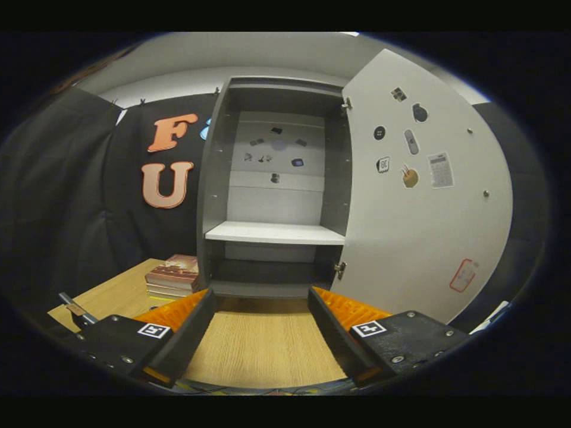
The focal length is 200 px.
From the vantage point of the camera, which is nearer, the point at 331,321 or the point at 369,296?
the point at 331,321

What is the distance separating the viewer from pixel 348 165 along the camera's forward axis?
502 mm

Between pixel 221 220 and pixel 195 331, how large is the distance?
0.558 m

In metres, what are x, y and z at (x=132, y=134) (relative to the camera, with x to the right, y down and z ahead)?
(-0.842, -0.532, 0.729)

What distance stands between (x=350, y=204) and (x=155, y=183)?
90.3 centimetres

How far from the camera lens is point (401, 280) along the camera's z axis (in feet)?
0.794

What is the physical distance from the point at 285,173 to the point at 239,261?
1.422 feet

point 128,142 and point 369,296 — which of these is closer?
point 369,296

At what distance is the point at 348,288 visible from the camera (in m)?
0.408

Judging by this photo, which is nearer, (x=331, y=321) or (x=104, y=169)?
(x=331, y=321)

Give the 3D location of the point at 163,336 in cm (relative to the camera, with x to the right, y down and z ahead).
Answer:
(-5.2, 6.3, 5.5)

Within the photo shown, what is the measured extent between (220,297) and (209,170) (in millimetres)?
466

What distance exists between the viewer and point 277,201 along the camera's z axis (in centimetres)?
71.7

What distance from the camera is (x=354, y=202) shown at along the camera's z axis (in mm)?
438

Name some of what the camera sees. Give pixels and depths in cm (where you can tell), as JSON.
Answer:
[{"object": "cabinet", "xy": [274, 196], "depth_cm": 71.4}, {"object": "door", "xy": [426, 196]}]

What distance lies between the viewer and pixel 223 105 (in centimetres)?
42.2

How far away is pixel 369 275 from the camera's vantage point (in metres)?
0.337

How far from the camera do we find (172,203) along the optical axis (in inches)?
32.73
